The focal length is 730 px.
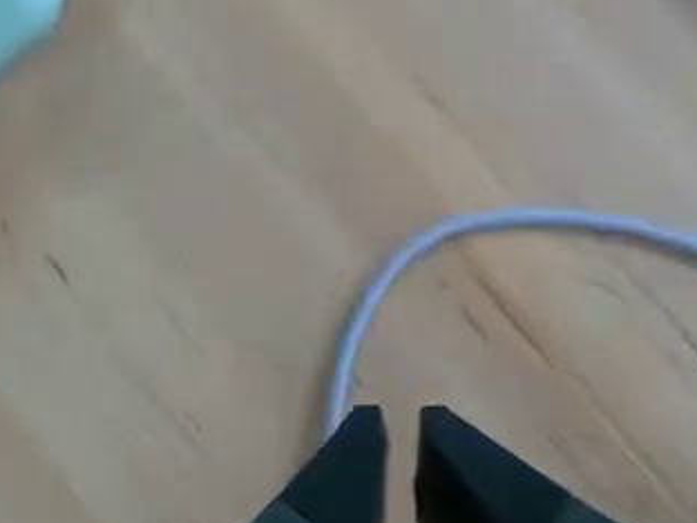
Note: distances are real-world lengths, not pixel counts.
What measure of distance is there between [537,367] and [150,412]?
0.312 ft

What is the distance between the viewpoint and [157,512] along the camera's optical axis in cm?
16.6

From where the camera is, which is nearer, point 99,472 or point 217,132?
point 99,472

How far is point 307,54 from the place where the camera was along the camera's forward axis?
0.644 ft

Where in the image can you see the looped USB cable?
(602, 336)

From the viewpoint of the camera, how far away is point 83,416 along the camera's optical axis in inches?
6.70

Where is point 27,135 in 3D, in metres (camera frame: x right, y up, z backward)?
(-0.082, 0.032, -0.187)

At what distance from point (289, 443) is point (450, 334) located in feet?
0.16

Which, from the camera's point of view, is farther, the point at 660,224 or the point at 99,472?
the point at 660,224

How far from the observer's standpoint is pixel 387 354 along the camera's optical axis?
0.18 metres

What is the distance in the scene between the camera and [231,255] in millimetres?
182

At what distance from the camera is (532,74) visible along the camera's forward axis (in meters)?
0.20

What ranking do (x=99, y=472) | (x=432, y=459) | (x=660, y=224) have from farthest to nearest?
(x=660, y=224) → (x=99, y=472) → (x=432, y=459)

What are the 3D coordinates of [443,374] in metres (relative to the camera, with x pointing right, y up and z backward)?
(0.023, -0.028, -0.177)

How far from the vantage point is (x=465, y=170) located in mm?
191

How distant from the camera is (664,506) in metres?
0.17

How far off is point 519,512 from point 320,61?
150 mm

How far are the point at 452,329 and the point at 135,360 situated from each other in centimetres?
7.8
